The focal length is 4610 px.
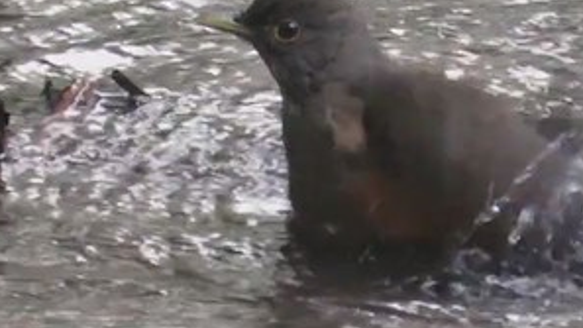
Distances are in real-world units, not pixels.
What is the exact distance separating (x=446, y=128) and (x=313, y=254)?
35 centimetres

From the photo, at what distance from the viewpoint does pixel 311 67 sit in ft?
29.0

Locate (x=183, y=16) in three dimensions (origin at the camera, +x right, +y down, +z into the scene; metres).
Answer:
(-0.24, -0.33, 10.34)

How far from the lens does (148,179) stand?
8642mm

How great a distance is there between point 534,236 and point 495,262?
9 cm

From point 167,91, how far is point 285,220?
46.4 inches

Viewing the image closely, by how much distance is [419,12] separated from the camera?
34.0ft

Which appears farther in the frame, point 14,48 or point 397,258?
point 14,48

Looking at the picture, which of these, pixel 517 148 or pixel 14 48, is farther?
pixel 14 48

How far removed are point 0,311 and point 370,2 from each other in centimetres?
335

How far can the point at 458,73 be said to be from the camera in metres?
9.57

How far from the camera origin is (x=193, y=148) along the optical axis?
8.92 metres

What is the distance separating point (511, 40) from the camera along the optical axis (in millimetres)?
9975

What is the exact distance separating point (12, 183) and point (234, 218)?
1.52 feet

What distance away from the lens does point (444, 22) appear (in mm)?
10202

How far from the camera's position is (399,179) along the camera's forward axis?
8.22 m

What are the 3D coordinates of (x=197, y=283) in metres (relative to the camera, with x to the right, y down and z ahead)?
(-0.16, 0.20, 7.63)

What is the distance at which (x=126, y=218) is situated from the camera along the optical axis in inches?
323

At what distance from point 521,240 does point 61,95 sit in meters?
1.50

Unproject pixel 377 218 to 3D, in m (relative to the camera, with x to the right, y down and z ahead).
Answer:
(0.15, 0.10, 8.19)

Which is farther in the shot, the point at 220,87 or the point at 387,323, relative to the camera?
the point at 220,87
